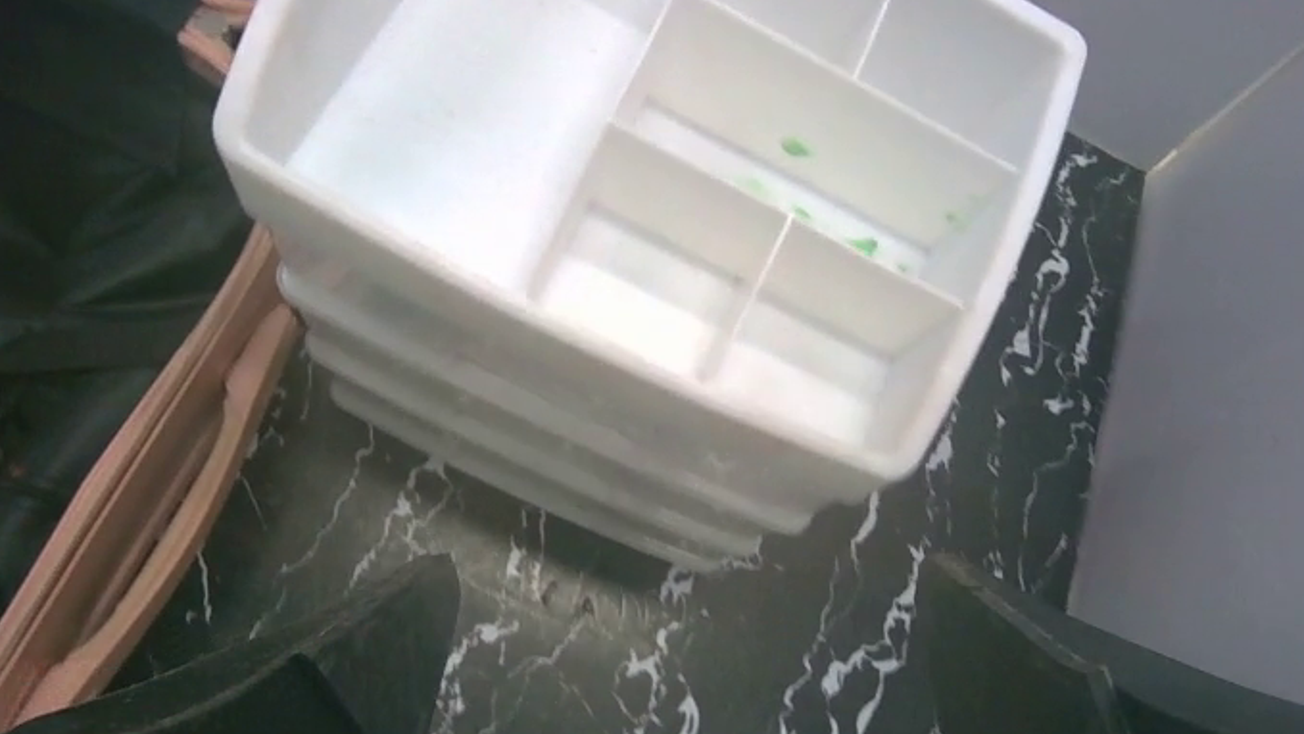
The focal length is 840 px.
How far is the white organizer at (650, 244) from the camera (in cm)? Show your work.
Real span ≈ 26.0 cm
Edge pixels: (281, 273), (1011, 273)
Apparent span = 1011 - 281 = 730 px
Distance = focal length * real span / apparent span = 840 * 26.0 / 730 = 29.9 cm
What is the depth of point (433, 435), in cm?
43.3
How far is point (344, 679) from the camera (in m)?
0.102
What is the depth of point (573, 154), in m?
0.284
